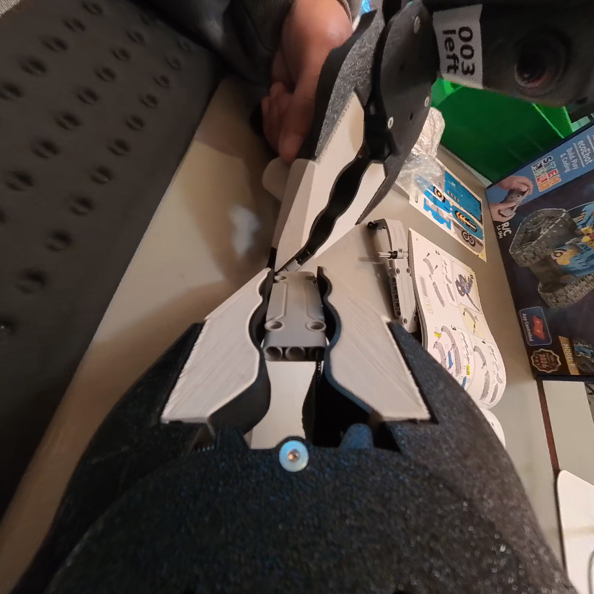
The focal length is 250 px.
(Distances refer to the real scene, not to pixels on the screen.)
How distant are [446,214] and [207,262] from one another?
0.342 metres

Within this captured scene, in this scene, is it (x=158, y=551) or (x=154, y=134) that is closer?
(x=158, y=551)

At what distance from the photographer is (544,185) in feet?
1.191

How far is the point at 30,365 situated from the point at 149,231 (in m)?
0.090

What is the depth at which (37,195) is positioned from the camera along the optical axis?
11.7cm

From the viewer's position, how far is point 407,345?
0.275 ft

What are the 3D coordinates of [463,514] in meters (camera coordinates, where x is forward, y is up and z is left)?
(0.043, -0.038, -0.029)

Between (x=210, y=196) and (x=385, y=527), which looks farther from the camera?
(x=210, y=196)

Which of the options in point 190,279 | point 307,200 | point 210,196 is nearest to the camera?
point 307,200

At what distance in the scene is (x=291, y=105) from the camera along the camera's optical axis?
0.146 m

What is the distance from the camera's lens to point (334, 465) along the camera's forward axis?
0.164 ft

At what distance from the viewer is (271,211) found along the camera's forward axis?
207mm

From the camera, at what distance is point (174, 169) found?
0.561 ft

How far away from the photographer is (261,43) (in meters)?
0.179

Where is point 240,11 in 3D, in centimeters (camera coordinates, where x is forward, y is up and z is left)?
(17.0, 19.5, 3.9)

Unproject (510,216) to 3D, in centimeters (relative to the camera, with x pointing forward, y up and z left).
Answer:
(39.9, 12.9, -34.2)

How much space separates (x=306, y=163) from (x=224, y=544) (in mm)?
143

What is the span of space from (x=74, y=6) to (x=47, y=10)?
0.016m

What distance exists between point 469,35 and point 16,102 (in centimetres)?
22.8

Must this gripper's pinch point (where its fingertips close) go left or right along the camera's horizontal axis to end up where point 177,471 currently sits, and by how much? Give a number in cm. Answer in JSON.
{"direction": "left", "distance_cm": 2.3}

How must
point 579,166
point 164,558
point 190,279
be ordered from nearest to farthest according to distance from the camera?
point 164,558, point 190,279, point 579,166

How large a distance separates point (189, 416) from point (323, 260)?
0.578ft

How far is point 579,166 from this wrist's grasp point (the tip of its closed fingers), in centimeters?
44.5

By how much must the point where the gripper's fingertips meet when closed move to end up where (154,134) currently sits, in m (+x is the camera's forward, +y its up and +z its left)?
(0.001, 0.085, 0.087)

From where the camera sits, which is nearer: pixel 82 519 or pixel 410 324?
pixel 82 519

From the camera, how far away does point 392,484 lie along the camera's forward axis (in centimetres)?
4.7

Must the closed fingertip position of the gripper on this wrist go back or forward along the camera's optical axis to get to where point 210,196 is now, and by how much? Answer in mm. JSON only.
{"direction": "forward", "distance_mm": 31}
